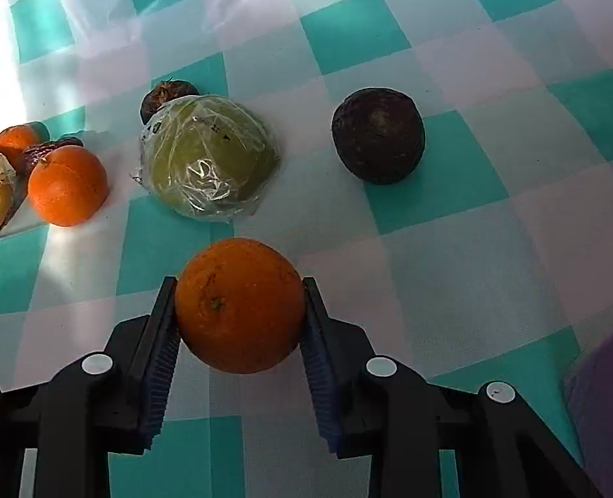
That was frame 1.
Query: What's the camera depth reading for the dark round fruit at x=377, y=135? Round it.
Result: ~6in.
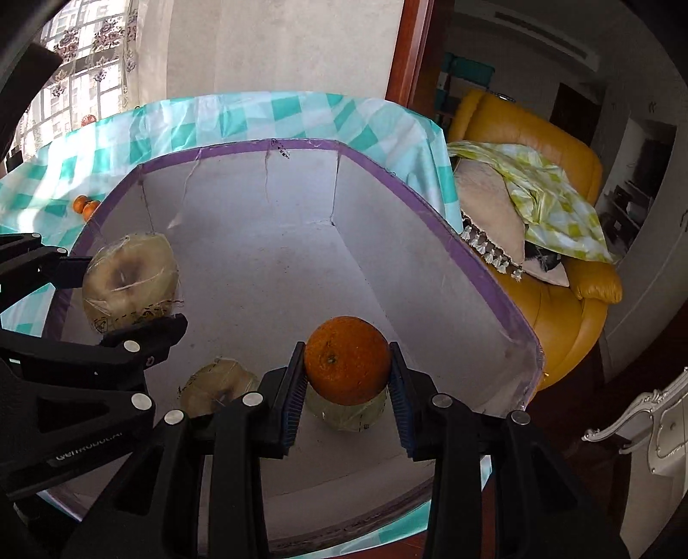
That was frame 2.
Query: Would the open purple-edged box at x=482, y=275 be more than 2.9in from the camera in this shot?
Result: Yes.
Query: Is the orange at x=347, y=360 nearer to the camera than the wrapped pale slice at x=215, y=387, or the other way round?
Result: The orange.
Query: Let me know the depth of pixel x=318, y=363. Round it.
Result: ~4in.
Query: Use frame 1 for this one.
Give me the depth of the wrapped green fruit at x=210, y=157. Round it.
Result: ~6in.
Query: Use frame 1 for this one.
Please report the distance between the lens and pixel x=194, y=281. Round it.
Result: ~4in.
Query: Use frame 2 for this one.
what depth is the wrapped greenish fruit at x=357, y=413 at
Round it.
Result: ~6in.
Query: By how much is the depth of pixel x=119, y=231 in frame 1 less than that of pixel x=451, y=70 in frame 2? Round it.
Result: 95in.
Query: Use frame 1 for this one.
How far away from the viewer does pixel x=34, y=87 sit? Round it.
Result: ~10in.
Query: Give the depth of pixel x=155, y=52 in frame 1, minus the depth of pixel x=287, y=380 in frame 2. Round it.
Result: 6in.
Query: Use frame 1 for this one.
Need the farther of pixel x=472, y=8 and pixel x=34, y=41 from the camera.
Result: Pixel x=34, y=41.
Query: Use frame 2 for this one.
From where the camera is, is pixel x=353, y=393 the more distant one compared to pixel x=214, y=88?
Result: No.
